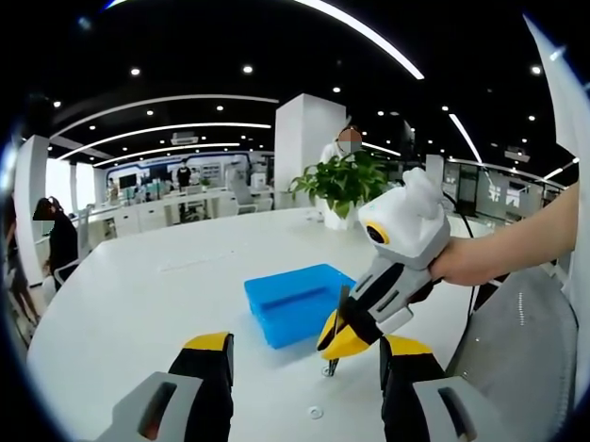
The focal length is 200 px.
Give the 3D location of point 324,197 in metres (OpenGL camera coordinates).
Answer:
(0.113, 0.091, -0.758)

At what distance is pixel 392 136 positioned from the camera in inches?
170.40

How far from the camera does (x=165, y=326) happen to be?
0.819 ft

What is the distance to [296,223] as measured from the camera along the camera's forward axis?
934 mm

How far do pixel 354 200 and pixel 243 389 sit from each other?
2.264 feet

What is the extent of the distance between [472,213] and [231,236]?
5858 mm

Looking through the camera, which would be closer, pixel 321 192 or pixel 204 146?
pixel 321 192

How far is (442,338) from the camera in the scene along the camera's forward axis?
20.5 cm

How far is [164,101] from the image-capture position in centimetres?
264.7

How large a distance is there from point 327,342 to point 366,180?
0.63m

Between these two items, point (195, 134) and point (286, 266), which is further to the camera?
point (195, 134)

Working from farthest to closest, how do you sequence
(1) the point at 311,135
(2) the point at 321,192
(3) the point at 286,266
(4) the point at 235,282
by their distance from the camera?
1. (1) the point at 311,135
2. (2) the point at 321,192
3. (3) the point at 286,266
4. (4) the point at 235,282

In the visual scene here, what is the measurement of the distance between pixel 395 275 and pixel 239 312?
0.857ft

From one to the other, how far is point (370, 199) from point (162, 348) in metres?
0.78

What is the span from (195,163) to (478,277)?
5.49m

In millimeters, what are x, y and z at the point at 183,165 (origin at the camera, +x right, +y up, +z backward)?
(-2907, 1499, -4459)

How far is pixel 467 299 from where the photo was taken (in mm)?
285

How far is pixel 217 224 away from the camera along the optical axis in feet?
3.08

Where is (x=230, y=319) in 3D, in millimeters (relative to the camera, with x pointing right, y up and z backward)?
(-111, -161, -292)

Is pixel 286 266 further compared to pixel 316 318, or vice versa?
pixel 286 266

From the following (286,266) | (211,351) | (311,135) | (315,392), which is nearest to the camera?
(211,351)

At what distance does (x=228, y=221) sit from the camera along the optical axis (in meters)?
1.00

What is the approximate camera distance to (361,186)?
70.1cm
